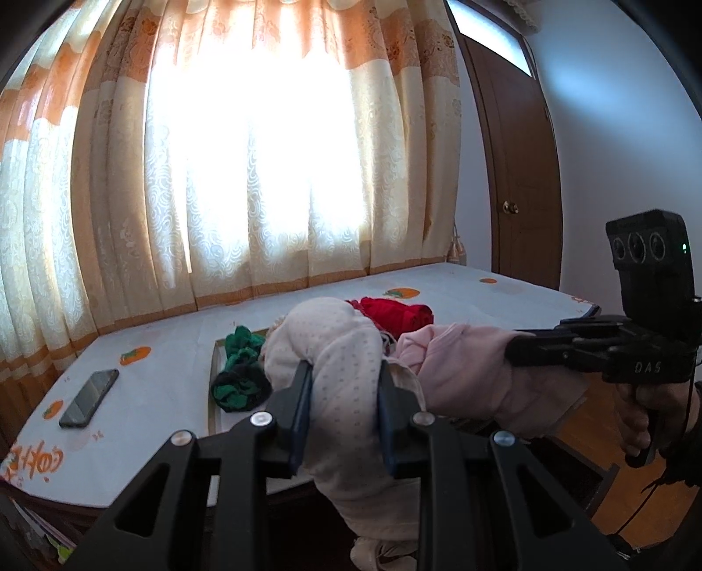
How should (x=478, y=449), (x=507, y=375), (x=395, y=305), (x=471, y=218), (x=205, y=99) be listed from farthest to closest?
(x=471, y=218) > (x=205, y=99) > (x=395, y=305) > (x=507, y=375) > (x=478, y=449)

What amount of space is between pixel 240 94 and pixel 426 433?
2.465ft

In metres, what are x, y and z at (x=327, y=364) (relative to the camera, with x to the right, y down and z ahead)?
(-0.006, 0.026, 0.104)

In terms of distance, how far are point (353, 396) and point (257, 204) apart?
0.610 meters

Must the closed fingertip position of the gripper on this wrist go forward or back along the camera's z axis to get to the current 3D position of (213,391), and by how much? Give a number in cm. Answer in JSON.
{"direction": "forward", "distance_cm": 12.8}

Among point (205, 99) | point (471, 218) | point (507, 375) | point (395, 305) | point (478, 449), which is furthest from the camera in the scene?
point (471, 218)

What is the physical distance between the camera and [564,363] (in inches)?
4.42

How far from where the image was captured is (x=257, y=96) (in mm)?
513

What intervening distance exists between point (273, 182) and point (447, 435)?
2.169 feet

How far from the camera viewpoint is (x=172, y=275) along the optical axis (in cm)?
57.4

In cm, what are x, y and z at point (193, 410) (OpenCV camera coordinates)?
(-18.0, 13.4, 26.8)

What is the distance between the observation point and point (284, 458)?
0.064 m

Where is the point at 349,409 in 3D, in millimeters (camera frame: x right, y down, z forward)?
(3, 39, 90)

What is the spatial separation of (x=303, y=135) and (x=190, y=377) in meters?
0.607

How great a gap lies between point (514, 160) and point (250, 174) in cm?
118.9

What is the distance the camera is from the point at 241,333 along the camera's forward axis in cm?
33.5

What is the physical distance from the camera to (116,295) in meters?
0.515

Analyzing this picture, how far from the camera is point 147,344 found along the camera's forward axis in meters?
0.448

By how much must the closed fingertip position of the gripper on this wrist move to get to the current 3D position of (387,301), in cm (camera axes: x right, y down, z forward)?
(6.9, -3.1, 28.5)

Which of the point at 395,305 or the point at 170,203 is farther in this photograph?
the point at 170,203

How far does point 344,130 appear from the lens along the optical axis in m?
0.638

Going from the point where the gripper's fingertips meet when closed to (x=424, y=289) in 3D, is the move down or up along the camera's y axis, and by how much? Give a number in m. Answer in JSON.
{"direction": "up", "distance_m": 0.058}

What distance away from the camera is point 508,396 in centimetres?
13.4

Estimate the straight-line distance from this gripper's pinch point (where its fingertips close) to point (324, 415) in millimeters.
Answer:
40

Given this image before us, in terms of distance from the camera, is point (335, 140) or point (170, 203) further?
point (335, 140)

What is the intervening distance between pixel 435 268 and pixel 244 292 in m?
0.571
